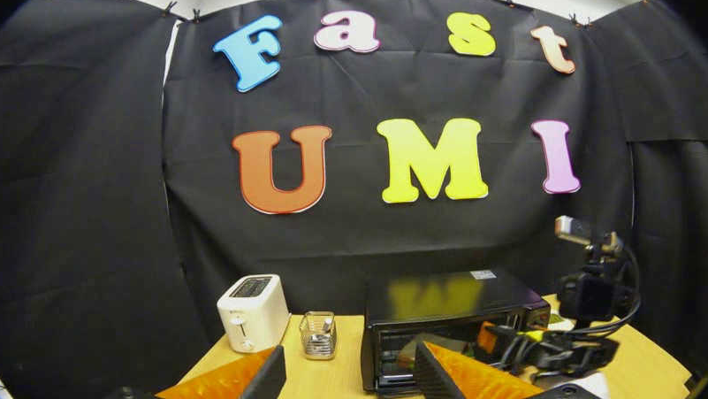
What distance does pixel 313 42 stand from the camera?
78.5 centimetres

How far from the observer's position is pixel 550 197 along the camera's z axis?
0.76 m

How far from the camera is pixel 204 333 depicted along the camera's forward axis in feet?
2.57

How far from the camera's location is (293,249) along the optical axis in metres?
0.79

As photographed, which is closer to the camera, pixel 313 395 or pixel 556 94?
pixel 313 395

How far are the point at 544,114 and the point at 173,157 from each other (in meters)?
1.25

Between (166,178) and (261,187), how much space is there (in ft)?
1.14

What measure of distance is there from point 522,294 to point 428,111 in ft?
2.06

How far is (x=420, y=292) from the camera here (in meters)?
0.48

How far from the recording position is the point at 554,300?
63.6 centimetres

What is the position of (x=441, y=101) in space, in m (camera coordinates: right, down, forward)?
(0.267, -0.349, 0.796)

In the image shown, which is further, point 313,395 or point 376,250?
point 376,250

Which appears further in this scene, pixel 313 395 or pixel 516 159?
pixel 516 159

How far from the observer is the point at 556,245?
761mm

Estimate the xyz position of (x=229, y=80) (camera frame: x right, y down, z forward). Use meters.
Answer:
(-0.401, -0.455, 0.786)

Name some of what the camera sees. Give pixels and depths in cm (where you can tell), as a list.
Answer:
- small wire basket (318, 335)
- white toaster (253, 312): 50.4 cm
- black electric oven (450, 319): 36.5 cm

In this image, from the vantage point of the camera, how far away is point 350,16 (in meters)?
0.78

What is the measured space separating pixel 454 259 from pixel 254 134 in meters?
0.73
